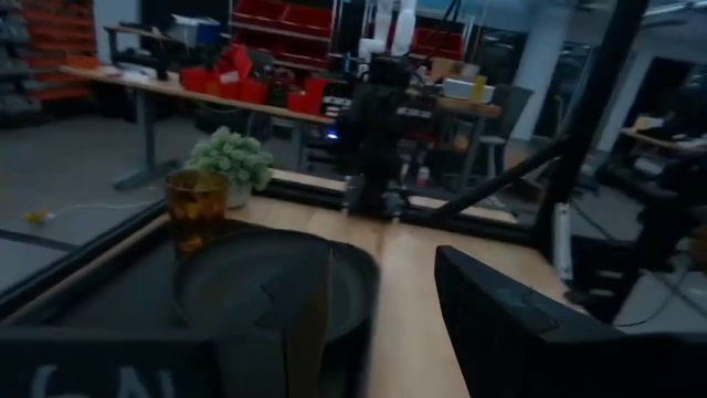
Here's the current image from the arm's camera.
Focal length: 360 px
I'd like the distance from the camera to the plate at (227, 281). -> 47.8 cm.
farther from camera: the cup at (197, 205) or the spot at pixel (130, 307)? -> The cup at (197, 205).
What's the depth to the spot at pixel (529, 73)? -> 412.9 cm.
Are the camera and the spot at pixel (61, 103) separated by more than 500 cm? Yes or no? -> No.
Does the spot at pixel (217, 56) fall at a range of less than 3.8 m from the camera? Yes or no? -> Yes.
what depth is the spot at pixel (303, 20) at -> 356.6 cm.
